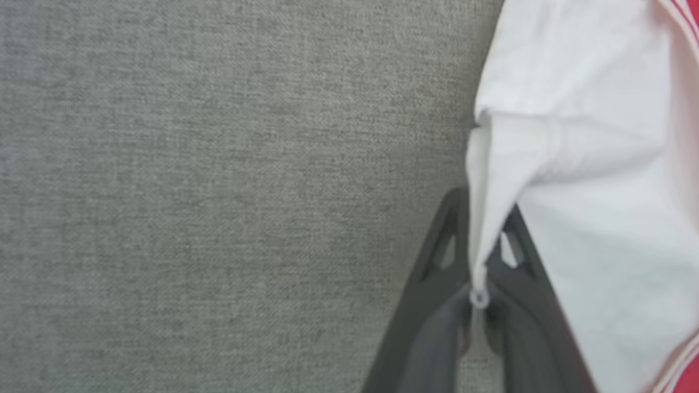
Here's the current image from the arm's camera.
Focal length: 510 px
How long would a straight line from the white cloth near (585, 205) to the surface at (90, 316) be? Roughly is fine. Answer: 135 mm
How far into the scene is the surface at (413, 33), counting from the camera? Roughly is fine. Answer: 155 mm
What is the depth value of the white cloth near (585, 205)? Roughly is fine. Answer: 140 mm
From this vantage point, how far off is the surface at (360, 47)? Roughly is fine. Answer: 153 mm
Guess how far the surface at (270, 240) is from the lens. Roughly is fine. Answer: 148 mm
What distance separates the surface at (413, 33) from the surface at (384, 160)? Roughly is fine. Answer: 41 mm
